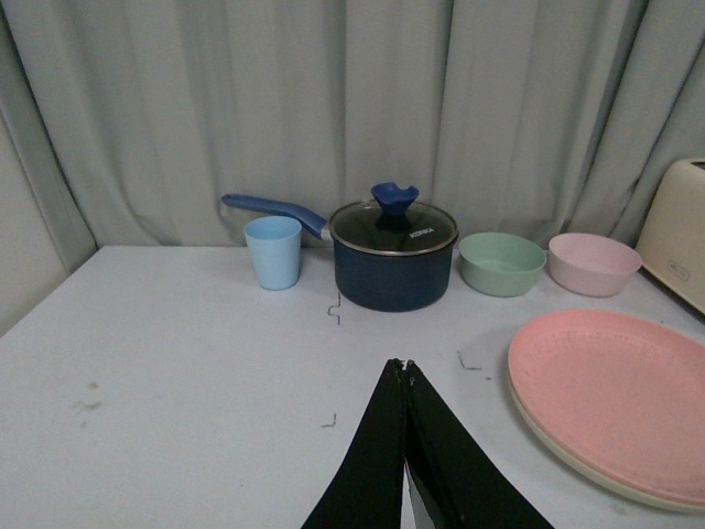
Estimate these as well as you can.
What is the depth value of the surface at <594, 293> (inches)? Roughly 23 in
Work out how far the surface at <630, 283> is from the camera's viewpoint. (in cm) Roughly 63 cm
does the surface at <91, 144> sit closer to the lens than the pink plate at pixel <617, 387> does No
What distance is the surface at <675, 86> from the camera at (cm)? Roughly 55 cm
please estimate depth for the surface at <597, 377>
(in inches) Roughly 18 in
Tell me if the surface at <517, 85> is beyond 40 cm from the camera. Yes
